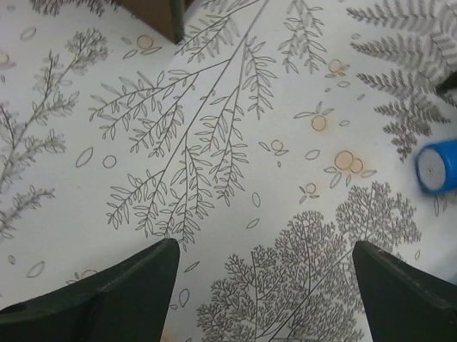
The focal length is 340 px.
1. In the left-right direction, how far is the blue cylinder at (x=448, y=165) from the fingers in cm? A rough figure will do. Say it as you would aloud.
nine centimetres to the right
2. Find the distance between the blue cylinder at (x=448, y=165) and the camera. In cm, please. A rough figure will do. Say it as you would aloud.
sixteen centimetres
